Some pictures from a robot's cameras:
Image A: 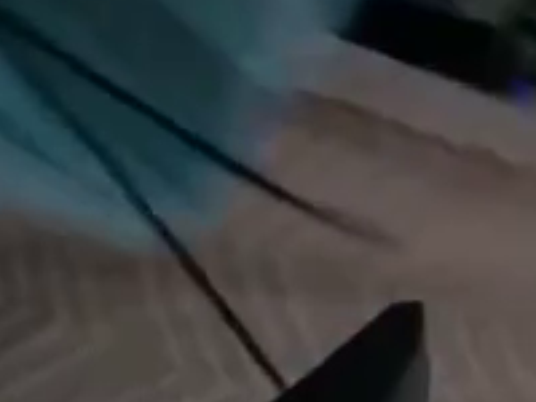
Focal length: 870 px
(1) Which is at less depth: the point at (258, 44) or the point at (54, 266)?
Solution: The point at (258, 44).
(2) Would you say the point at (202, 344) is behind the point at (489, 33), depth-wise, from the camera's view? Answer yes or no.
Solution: No.
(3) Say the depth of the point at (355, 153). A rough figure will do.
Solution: 100 cm.
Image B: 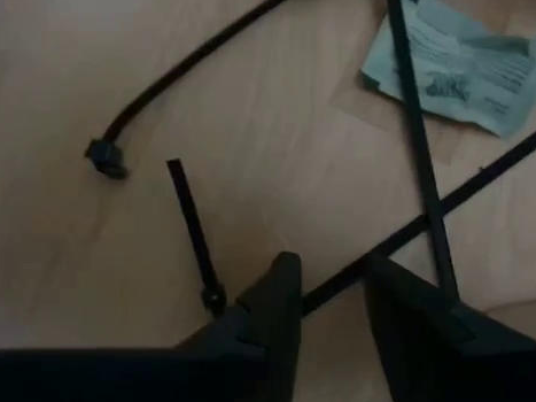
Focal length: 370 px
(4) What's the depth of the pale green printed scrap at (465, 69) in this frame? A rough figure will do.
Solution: 11 cm.
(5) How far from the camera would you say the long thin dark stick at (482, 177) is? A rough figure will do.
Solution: 11 cm.
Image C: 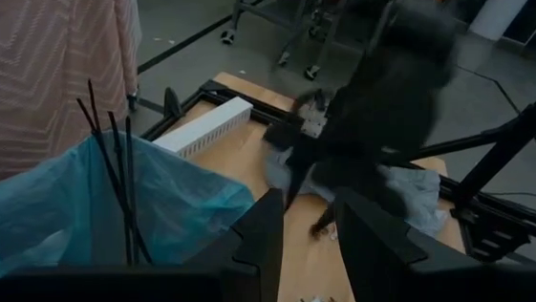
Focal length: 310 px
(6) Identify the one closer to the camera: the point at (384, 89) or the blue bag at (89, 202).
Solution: The point at (384, 89).
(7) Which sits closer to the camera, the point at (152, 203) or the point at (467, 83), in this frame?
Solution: The point at (152, 203).
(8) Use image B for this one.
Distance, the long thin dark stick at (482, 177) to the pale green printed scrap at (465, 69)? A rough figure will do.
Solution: 3 cm.
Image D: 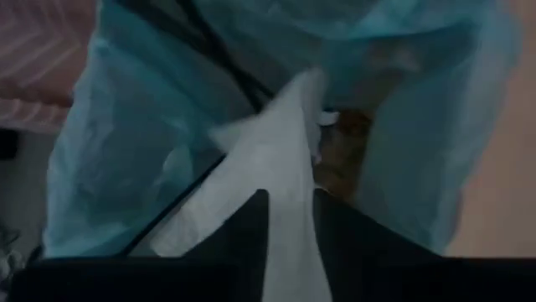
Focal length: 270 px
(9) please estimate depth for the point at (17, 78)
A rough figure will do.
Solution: 69 cm.
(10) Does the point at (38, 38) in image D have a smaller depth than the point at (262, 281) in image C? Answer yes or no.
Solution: No.
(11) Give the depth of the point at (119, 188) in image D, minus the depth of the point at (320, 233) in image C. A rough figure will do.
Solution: -43 cm.
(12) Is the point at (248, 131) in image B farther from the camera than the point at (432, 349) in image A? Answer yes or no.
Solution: No.
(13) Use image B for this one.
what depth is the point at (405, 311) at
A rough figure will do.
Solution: 7 cm.
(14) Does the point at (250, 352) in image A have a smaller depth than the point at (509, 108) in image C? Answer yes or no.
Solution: Yes.
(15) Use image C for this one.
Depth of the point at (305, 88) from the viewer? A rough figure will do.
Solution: 265 cm.
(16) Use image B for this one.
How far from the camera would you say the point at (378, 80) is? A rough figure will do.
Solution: 11 cm.
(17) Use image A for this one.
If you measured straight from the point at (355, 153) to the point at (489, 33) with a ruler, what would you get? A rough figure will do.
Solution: 105 cm.
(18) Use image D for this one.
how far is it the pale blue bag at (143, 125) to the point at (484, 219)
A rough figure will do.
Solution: 36 cm.
